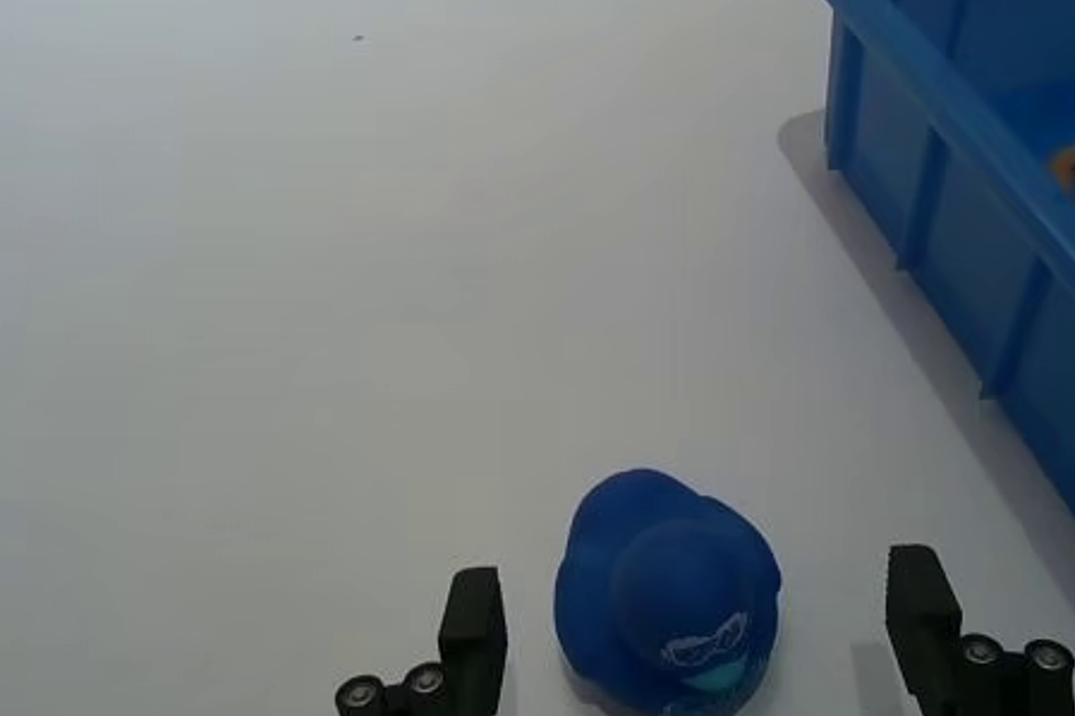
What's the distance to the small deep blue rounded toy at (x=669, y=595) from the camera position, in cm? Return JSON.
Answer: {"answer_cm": 16.3}
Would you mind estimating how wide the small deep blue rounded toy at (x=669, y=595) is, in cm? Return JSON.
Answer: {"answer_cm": 4.5}
